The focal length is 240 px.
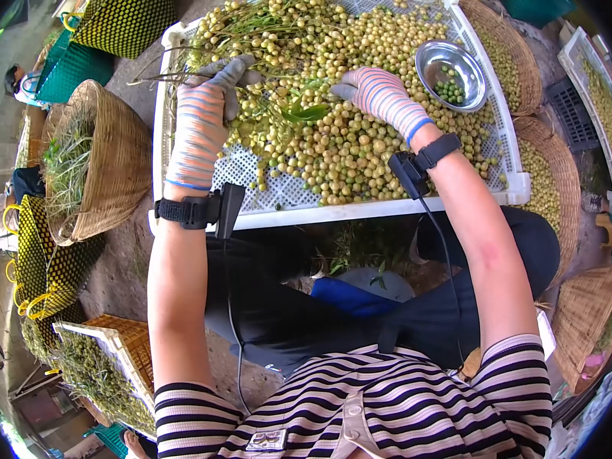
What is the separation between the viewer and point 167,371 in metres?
0.182

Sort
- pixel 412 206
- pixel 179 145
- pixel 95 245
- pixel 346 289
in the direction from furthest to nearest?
pixel 95 245
pixel 346 289
pixel 412 206
pixel 179 145

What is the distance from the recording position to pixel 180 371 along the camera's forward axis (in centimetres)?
18.7

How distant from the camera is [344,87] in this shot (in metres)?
0.311

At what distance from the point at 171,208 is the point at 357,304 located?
461 mm

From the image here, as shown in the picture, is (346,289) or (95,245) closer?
(346,289)

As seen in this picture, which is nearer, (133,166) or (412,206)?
(412,206)

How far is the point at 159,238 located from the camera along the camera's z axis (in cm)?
22.0

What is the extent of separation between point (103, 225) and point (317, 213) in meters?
0.742

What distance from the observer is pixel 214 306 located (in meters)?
0.324

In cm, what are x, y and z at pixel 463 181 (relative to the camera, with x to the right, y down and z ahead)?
(18.6, -5.5, 22.9)

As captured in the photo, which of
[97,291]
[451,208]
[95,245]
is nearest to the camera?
[451,208]

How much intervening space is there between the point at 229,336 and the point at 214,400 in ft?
0.492

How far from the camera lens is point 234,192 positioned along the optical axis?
274 mm

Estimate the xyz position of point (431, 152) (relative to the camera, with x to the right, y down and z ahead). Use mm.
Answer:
(153, -92, 245)

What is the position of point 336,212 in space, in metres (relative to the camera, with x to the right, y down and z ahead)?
(0.051, -0.028, 0.395)

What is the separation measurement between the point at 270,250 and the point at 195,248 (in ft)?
1.178

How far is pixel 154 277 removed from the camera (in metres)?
0.219

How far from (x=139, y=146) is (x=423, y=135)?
0.829 m

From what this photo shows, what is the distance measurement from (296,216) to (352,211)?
97 mm

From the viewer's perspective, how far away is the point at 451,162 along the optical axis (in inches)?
9.30

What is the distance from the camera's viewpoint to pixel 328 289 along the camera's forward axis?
544mm
